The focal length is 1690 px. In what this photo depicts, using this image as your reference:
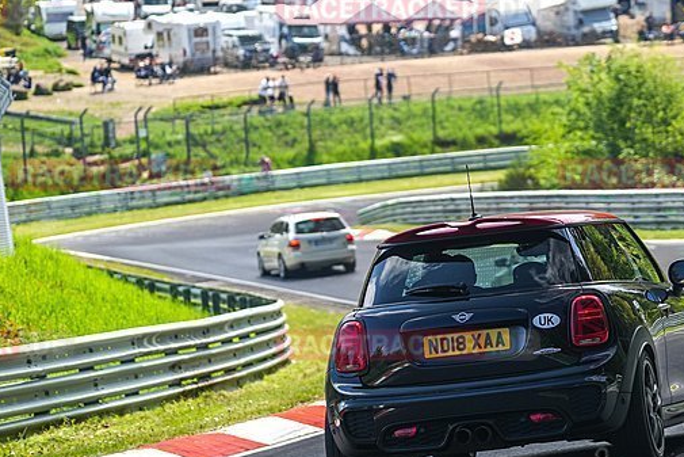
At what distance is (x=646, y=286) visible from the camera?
9.35 m

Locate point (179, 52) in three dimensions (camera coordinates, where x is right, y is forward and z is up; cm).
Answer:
(-756, 7878, 820)

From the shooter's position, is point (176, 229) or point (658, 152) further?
point (176, 229)

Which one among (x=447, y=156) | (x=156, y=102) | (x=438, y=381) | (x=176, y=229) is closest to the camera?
(x=438, y=381)

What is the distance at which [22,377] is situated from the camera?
13.7 meters

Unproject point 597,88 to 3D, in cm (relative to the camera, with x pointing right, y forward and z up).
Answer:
(634, 4155, 346)

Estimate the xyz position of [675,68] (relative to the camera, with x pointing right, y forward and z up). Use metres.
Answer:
(8.45, 42.43, 4.05)

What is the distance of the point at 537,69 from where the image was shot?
251 feet

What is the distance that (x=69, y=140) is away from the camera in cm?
6107

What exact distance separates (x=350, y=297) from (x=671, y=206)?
30.7 feet

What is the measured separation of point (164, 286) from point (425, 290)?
1613cm

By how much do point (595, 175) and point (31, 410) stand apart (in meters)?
28.5

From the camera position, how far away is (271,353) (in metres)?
18.5

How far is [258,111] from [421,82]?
37.3 ft

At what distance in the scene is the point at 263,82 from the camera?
71562mm

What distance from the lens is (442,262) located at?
346 inches

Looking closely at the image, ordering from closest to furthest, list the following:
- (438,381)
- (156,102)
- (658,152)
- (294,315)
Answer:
(438,381)
(294,315)
(658,152)
(156,102)

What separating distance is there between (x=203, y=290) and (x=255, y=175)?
3471 centimetres

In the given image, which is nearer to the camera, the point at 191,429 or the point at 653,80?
the point at 191,429

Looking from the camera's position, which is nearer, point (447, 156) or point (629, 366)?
point (629, 366)

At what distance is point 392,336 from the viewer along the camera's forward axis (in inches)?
335

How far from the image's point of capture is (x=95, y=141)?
204 ft

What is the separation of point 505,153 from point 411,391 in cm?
5175
